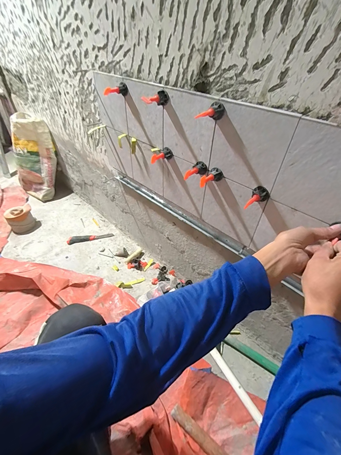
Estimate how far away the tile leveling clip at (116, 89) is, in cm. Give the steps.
Edge pixels: (104, 89), (128, 91)
True size ≈ 6.6 cm
Size in pixels = √((128 - 104)² + (91 - 89)²) = 24 px
Focal length ≈ 220 px
Depth = focal length · true size / size in pixels = 220 · 6.6 / 24 = 60.5 cm
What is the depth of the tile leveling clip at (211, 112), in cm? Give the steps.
Edge pixels: (196, 119), (219, 101)
True size ≈ 5.3 cm
Size in pixels = √((219 - 196)² + (119 - 101)²) = 29 px
Depth = focal length · true size / size in pixels = 220 · 5.3 / 29 = 40.2 cm
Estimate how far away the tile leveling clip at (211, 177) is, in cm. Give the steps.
Edge pixels: (199, 183), (223, 173)
True size ≈ 5.6 cm
Size in pixels = √((223 - 199)² + (183 - 173)²) = 26 px
Depth = focal length · true size / size in pixels = 220 · 5.6 / 26 = 47.4 cm
